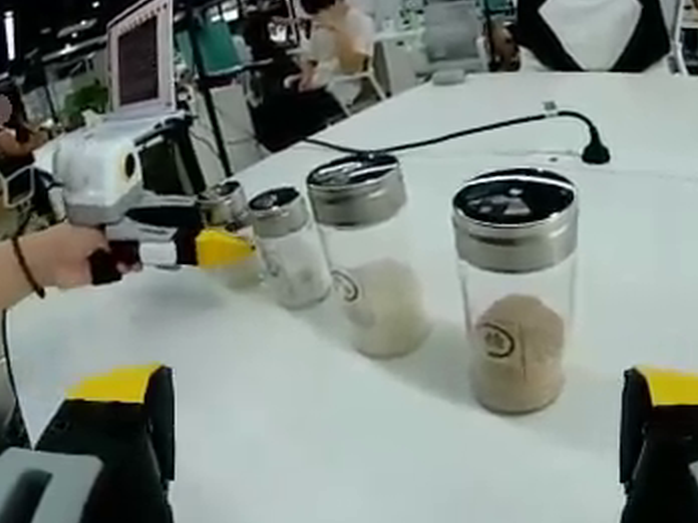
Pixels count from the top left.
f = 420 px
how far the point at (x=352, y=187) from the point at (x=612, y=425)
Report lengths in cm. 18.7 cm
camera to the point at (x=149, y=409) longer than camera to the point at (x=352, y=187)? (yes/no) no
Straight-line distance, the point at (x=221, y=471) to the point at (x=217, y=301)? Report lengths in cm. 18.3 cm
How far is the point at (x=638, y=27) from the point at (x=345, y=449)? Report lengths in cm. 125.4 cm
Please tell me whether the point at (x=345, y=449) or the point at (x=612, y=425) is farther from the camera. the point at (x=345, y=449)
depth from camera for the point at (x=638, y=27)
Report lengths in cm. 83.7 cm
